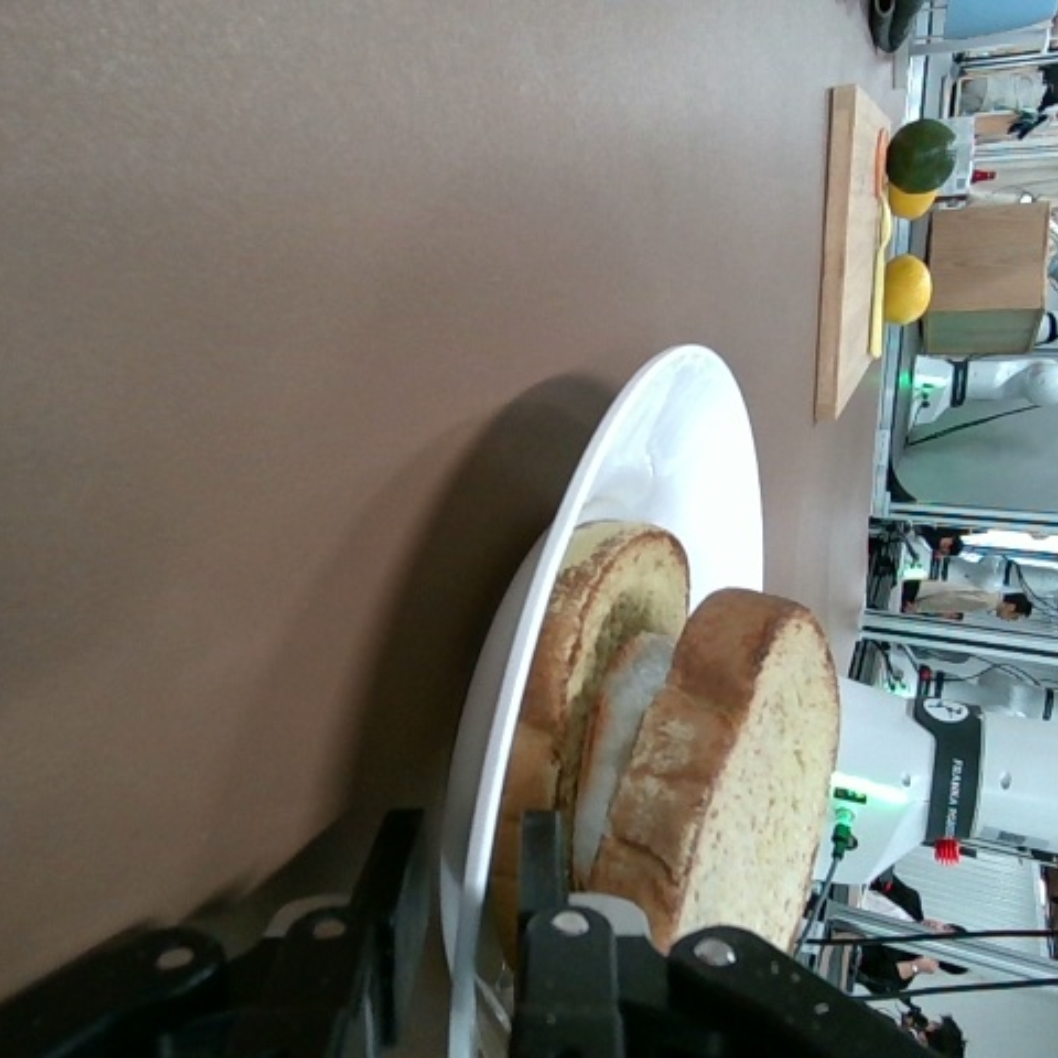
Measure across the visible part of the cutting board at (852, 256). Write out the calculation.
Physical size ≈ 23.8 cm
Edges: (846, 401), (861, 88)
Size in the image = √((861 - 846)² + (401 - 88)²) = 313 px
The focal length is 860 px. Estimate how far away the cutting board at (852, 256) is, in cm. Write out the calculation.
Distance = focal length × physical size / size in the image = 860 × 23.8 / 313 = 65.4 cm
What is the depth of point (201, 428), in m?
0.111
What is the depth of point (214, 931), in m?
0.123
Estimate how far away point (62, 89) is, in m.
0.089
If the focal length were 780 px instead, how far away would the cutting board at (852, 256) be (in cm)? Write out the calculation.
Distance = focal length × physical size / size in the image = 780 × 23.8 / 313 = 59.3 cm
